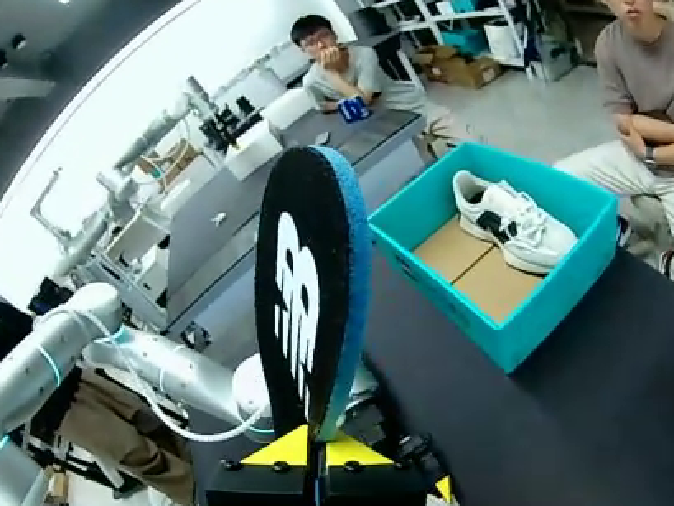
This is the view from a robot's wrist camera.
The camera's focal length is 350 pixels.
Operator: Estimate how far from the lens the spot at (81, 111) is. Answer in cm. Write numbers in words.
Robot: three hundred twenty-six centimetres
Operator: What's the distance to the spot at (188, 51) from the camera position? Answer in cm. Write numbers in words.
Robot: three hundred fifty-four centimetres
Operator: Which is nearer in depth, the spot at (206, 299) or the spot at (417, 360)?
Robot: the spot at (417, 360)
Operator: I'd like the distance from the camera to the spot at (191, 106). Answer in cm. Write numbers in words.
Robot: one hundred thirty-three centimetres
Operator: Checking: how far is the spot at (38, 196) from my camera right now? Answer in cm. Write numbers in words.
Robot: one hundred forty-one centimetres
Operator: What's the depth of the spot at (162, 203) in this frame? Answer in cm. Write numbers in words.
Robot: three hundred eighty centimetres
